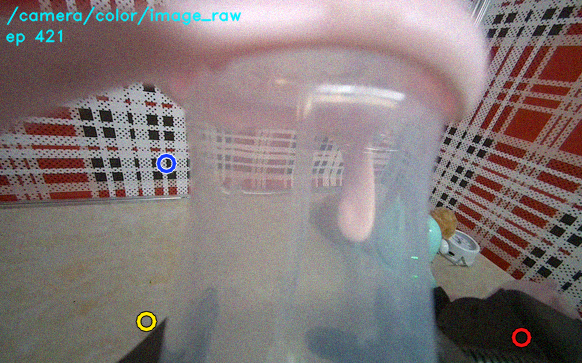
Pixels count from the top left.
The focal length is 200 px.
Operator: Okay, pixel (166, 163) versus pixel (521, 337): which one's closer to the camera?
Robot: Pixel (521, 337).
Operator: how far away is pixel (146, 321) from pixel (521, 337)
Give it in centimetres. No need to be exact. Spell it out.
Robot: Thirty-seven centimetres.
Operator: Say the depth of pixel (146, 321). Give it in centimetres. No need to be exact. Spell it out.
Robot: Twenty-seven centimetres.
